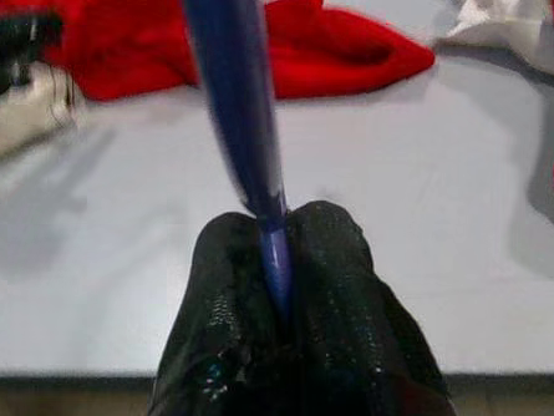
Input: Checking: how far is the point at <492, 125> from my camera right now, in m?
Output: approximately 0.283 m
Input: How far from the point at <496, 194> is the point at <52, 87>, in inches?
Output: approximately 12.1 in
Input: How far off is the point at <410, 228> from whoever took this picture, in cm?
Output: approximately 24.0 cm
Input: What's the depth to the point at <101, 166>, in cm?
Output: approximately 33.0 cm
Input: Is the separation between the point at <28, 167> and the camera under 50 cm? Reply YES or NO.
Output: YES
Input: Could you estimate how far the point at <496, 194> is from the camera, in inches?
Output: approximately 9.7 in
